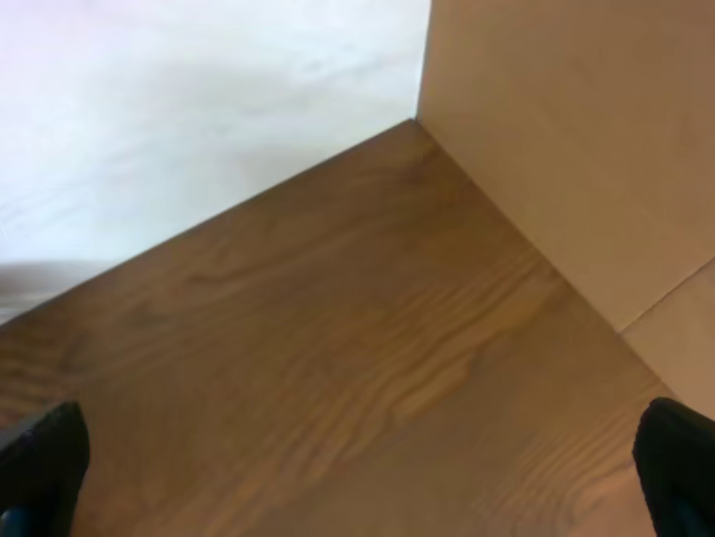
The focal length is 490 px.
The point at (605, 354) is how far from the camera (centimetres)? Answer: around 55.7 cm
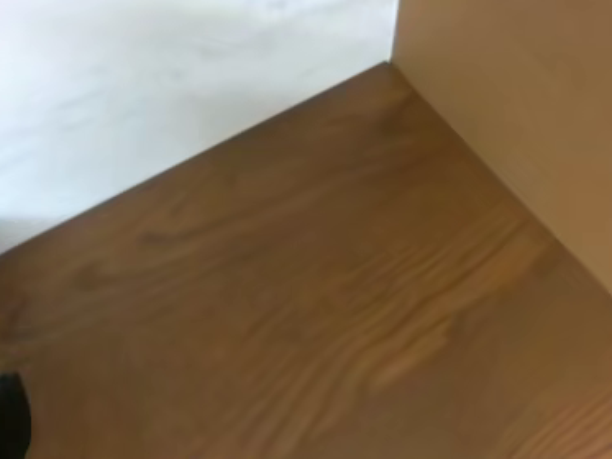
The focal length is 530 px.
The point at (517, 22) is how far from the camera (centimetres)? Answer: around 48.9 cm
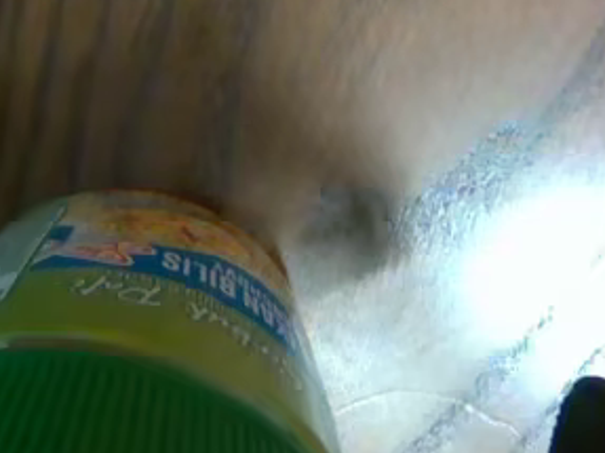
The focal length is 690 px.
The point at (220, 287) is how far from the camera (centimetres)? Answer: around 8.9 cm
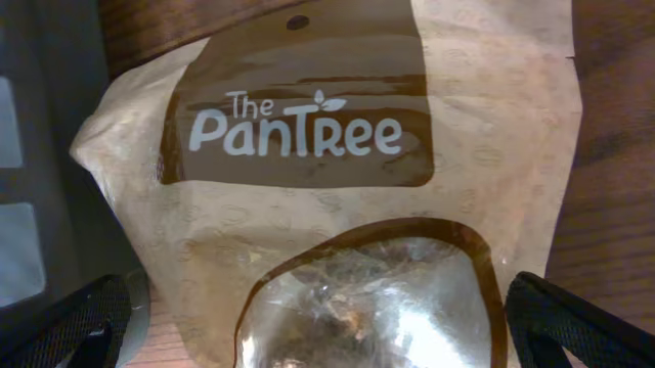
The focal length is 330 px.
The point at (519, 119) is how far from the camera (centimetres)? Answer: around 8.8 cm
